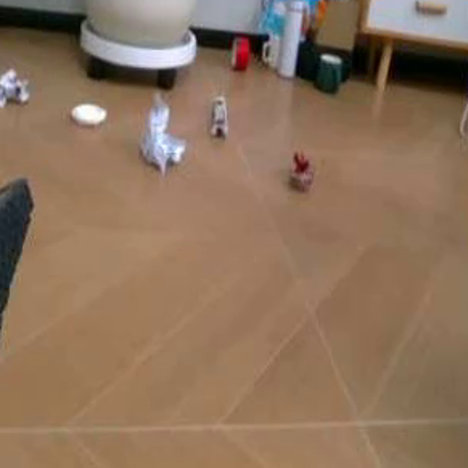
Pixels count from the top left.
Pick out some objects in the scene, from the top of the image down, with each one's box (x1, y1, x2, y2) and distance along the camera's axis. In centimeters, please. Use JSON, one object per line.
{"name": "red tape roll", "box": [232, 37, 251, 71], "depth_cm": 187.2}
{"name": "white round lid", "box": [71, 103, 106, 127], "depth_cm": 134.9}
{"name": "small red toy", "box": [289, 153, 315, 193], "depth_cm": 120.5}

